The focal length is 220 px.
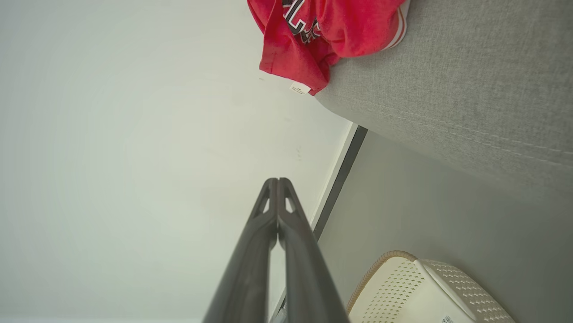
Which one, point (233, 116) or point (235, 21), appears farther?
point (233, 116)

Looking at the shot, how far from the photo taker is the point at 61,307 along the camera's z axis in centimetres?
81.0

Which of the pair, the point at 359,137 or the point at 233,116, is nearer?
the point at 233,116

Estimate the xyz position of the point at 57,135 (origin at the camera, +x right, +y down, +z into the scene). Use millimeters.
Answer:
(-606, -111, 539)

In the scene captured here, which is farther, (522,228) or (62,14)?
(62,14)

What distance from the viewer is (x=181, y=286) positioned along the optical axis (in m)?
0.890

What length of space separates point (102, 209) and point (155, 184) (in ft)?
0.633

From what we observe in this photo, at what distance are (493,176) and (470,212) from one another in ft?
1.102

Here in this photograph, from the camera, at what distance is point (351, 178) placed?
0.784 m

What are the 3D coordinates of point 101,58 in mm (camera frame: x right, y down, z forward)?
(-437, -278, 488)

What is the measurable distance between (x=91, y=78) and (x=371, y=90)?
25.14 inches

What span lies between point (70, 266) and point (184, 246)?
412 millimetres

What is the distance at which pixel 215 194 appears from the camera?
2.352ft

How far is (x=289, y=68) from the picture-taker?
0.284 meters

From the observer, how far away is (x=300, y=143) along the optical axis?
0.685 m

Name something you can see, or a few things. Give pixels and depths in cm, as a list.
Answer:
- wall (112,135): 57.2 cm
- seat (447,80): 15.5 cm

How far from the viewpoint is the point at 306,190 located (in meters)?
0.776

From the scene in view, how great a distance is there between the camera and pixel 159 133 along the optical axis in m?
0.597
